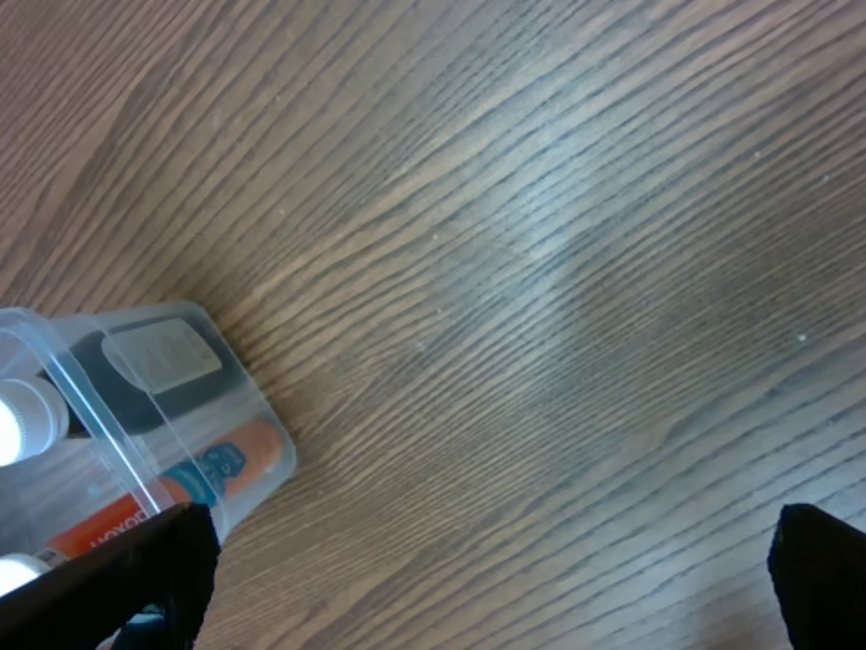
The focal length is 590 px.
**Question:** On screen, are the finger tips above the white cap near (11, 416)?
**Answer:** No.

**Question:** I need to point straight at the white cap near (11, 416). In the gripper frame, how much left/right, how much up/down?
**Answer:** To center the white cap near (11, 416) on the tool axis, the gripper moves 0.171 meters left and 0.046 meters down.

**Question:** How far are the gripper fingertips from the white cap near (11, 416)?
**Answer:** The fingertips are 0.205 meters from the white cap near (11, 416).

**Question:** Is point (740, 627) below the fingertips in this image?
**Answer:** Yes.

